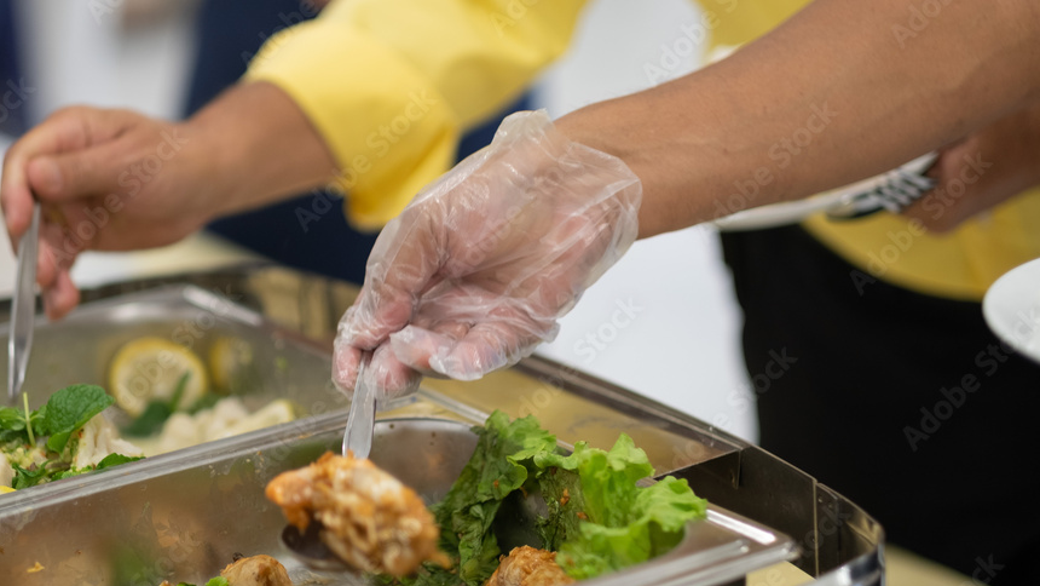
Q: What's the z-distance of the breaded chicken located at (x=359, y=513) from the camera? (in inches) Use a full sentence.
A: From the viewpoint of this photo, the breaded chicken located at (x=359, y=513) is 30.8 in away.
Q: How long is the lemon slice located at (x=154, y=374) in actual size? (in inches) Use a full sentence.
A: The real-world length of the lemon slice located at (x=154, y=374) comes to approximately 2.7 in.
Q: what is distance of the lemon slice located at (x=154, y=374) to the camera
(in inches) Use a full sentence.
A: The estimated depth of the lemon slice located at (x=154, y=374) from the camera is 46.4 in.
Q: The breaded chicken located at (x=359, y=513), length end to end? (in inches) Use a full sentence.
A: The longest measurement of the breaded chicken located at (x=359, y=513) is around 3.4 in.
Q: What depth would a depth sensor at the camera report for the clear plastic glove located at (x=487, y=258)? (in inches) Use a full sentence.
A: The depth of the clear plastic glove located at (x=487, y=258) is 35.6 in.
